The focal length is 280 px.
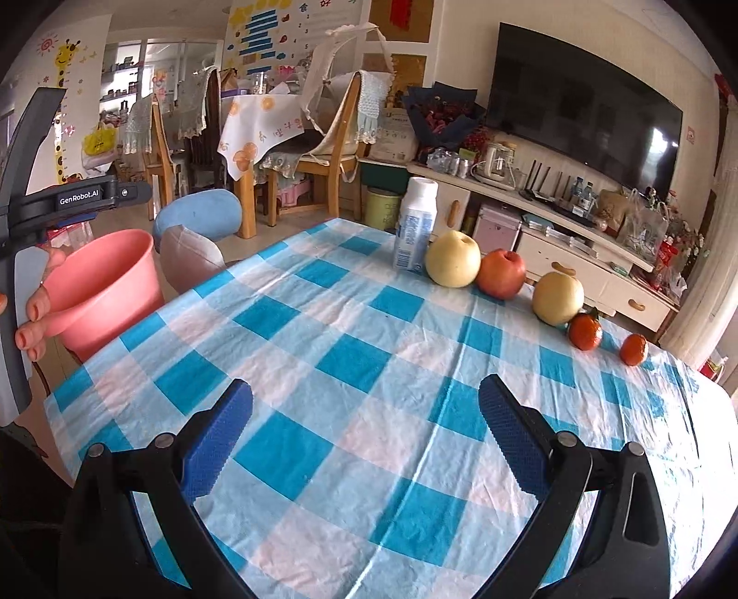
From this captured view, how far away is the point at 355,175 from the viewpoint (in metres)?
1.566

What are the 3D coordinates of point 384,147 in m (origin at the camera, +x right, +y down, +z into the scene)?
(0.112, -0.867, 1.426)

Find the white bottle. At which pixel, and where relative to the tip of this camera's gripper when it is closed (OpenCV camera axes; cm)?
(415,225), offset (6.8, -13.9, 24.3)

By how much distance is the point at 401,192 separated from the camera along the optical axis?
146.3cm

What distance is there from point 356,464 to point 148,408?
183mm

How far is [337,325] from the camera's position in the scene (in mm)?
302

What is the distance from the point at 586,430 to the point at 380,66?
1.884m

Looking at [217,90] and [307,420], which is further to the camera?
[217,90]

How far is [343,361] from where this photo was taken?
262mm

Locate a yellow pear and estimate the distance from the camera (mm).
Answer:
(453,259), 357 mm

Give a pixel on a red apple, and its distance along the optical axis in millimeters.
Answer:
(502, 273), 357 millimeters

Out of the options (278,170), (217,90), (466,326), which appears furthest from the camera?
(278,170)

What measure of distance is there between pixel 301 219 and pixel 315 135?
560 millimetres

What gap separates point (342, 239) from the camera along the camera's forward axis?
48.1 cm

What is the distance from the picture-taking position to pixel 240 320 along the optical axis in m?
0.286

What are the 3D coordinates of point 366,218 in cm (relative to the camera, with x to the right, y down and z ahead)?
(1.1, -49.6, 164.6)

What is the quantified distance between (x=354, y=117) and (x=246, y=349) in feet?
4.098

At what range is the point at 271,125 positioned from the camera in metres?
1.126

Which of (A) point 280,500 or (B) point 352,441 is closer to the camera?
(A) point 280,500

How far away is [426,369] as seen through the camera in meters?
0.266
